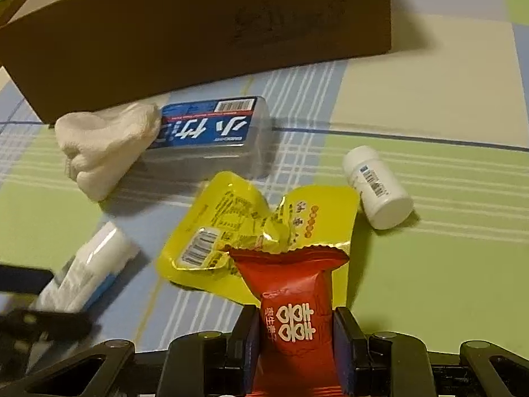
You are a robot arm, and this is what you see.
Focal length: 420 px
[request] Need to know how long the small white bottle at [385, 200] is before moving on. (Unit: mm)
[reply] approx. 52 millimetres
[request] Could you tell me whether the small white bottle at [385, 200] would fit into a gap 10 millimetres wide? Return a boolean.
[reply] false
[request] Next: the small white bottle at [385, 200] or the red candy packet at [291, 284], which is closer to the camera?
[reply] the red candy packet
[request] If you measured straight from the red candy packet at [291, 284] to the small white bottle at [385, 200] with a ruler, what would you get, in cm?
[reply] approx. 10.3 centimetres
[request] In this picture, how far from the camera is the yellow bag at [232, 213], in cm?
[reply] approx. 25.1 centimetres
